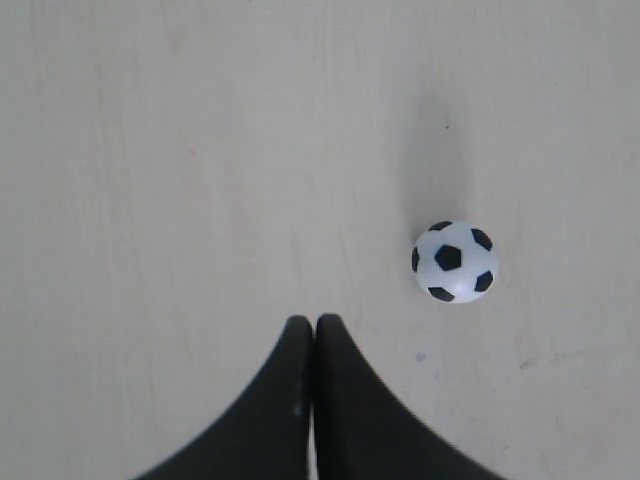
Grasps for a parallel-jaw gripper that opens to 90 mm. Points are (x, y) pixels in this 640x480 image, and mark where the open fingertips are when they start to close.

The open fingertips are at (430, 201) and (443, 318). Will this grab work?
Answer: Yes

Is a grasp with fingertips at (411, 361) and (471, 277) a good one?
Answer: No

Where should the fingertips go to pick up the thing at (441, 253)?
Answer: [[436, 321], [448, 199]]

